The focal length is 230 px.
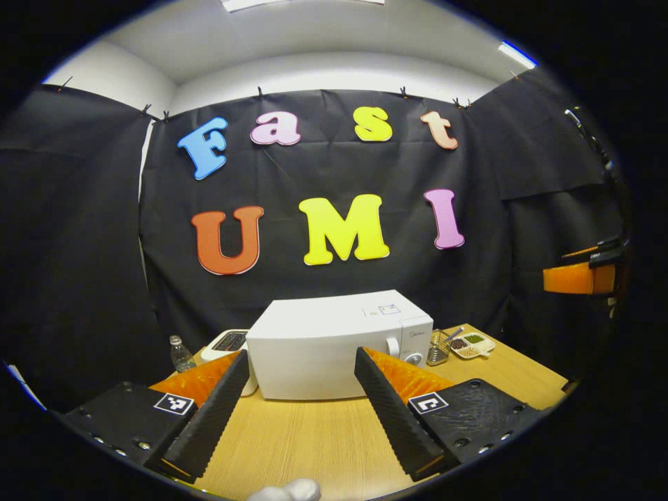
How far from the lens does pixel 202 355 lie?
0.402 meters

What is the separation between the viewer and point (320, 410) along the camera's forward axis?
387 millimetres

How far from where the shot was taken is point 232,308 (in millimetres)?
763

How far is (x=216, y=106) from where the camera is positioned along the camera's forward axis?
29.92 inches

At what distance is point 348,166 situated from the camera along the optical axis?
2.836ft

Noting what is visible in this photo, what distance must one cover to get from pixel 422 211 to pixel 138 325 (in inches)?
50.87

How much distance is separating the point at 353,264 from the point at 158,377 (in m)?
1.045

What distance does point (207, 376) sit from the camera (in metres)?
0.092

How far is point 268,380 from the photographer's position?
398mm

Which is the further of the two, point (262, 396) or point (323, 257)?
point (323, 257)

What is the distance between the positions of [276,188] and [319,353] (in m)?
0.691

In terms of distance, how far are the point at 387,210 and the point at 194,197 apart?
0.798 m

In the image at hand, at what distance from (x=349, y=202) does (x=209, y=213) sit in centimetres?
56.2

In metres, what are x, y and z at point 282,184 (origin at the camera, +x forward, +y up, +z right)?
(0.824, 0.296, -0.196)

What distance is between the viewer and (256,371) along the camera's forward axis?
0.392 meters

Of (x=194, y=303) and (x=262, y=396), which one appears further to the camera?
(x=194, y=303)

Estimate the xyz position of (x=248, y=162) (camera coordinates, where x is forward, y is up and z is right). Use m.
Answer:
(0.801, 0.416, -0.340)

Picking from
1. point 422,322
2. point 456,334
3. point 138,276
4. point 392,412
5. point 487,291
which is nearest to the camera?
point 392,412

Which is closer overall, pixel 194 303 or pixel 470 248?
pixel 194 303

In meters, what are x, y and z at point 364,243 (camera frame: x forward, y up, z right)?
(0.870, 0.029, 0.123)

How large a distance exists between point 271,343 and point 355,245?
571mm

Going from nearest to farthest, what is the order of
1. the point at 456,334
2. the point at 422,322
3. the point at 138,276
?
the point at 422,322 < the point at 456,334 < the point at 138,276

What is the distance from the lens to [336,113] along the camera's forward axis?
86.3 centimetres
